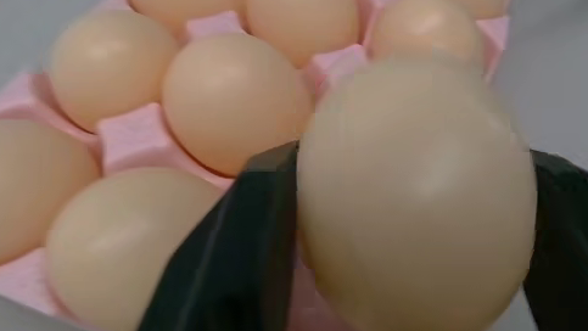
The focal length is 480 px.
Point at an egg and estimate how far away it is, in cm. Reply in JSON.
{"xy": [415, 198], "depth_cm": 7.1}
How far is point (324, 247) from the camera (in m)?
0.078
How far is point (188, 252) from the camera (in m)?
0.071
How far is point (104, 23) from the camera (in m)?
0.129
